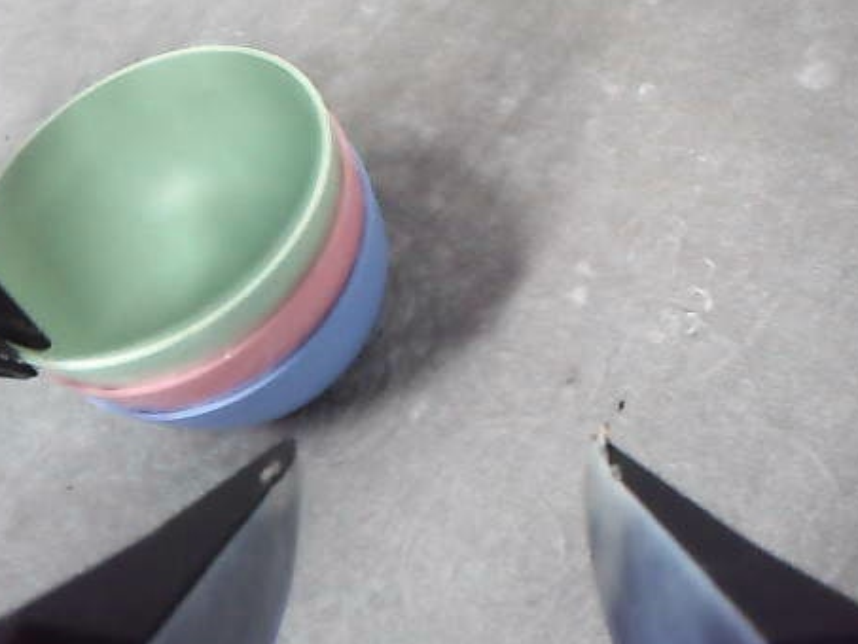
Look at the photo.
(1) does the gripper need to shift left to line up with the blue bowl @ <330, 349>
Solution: Yep
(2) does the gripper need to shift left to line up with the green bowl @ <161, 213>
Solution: Yep
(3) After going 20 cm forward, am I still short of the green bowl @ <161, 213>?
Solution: Yep
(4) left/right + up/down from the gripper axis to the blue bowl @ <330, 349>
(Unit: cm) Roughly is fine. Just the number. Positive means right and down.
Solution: -4, 6
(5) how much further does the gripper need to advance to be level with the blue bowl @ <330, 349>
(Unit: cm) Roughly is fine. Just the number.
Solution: 18
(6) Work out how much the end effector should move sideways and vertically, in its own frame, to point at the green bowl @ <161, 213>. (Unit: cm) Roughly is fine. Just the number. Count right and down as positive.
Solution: -13, 3
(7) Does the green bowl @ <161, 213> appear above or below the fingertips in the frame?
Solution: Above
